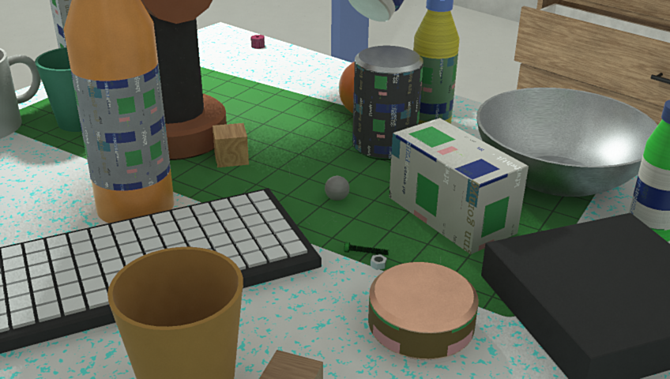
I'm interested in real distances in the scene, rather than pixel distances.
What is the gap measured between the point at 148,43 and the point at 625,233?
0.447m

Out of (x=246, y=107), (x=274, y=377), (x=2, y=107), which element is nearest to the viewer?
(x=274, y=377)

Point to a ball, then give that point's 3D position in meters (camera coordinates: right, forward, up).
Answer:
[336,188], at (0.002, 0.752, 0.001)

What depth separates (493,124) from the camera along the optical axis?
2.748 ft

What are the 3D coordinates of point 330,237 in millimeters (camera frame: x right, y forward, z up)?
(-4, 711, -45)

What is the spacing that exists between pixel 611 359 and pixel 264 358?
0.252m

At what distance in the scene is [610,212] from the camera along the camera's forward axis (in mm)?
754

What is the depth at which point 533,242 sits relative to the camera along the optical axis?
0.644 m

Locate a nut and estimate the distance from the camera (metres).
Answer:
[378,262], 0.667 metres

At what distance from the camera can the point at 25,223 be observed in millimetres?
726

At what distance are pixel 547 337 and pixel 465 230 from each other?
14.1 centimetres

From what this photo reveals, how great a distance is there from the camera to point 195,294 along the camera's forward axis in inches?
20.96

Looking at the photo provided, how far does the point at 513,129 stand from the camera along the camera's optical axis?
855 millimetres

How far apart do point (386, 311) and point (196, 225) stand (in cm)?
21.8

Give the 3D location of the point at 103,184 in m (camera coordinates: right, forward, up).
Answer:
(-0.216, 0.704, 0.005)

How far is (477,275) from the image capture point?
0.664 metres

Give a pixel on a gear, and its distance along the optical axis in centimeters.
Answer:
(257, 41), 113.0 centimeters

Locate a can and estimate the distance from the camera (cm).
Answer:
(385,97), 79.8 cm

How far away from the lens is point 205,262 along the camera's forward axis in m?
0.520

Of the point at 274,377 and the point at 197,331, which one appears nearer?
the point at 197,331

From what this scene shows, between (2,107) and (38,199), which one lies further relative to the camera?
(2,107)
